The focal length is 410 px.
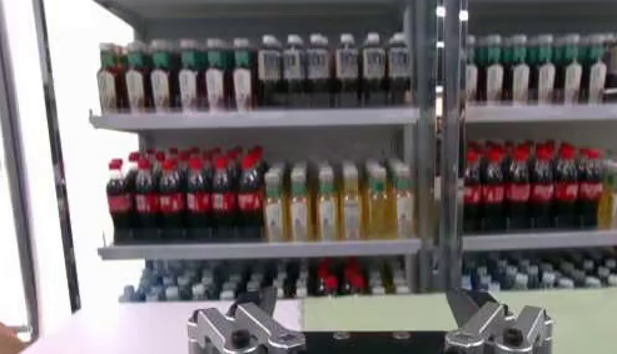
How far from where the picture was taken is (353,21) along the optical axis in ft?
3.481

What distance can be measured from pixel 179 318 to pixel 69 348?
11.6 cm

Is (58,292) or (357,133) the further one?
(58,292)

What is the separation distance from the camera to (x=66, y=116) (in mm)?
1747

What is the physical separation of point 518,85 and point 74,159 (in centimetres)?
169.6

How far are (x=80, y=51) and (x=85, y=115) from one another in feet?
0.805

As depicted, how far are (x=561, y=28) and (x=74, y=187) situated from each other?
187.0 centimetres

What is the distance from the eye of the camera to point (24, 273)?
189.6 cm

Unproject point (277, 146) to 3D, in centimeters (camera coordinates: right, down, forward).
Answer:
(-8.3, -8.2, 114.6)

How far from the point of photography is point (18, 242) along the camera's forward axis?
186.8 cm

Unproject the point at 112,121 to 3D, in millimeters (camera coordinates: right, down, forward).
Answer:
(-403, -113, 886)

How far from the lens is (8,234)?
191.2cm

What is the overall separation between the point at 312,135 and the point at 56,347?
809 millimetres

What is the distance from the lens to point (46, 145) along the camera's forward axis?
1809mm

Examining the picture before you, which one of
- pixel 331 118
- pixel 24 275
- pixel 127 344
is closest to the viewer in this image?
pixel 127 344

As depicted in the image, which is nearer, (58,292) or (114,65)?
(114,65)

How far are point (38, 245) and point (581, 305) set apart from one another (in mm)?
2093

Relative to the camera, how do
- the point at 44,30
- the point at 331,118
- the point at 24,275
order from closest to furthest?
the point at 331,118, the point at 44,30, the point at 24,275

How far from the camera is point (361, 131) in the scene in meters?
1.142

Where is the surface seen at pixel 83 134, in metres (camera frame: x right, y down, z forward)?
(-0.915, -0.172, 1.755)

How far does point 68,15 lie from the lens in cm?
164.0

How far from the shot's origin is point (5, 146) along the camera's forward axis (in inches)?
69.98

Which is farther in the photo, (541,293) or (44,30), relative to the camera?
(44,30)
